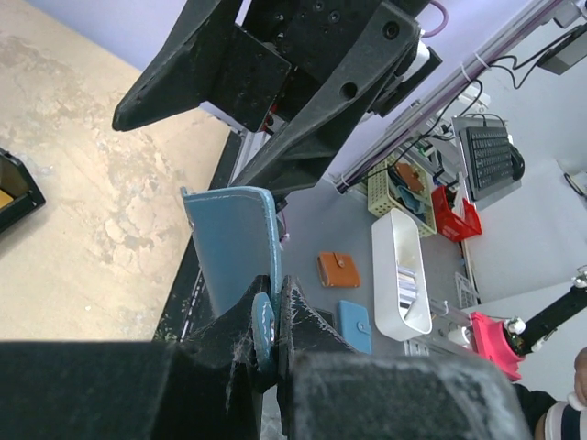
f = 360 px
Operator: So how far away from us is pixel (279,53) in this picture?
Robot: Roughly 19.9 centimetres.
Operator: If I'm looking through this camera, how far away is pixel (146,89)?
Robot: That's 16.1 centimetres.
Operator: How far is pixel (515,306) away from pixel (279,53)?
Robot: 274.8 centimetres or so.
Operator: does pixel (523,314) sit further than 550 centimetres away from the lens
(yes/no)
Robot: no
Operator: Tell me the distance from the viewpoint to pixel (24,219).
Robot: Estimated at 49.7 centimetres.
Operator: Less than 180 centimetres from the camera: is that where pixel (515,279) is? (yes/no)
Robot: no
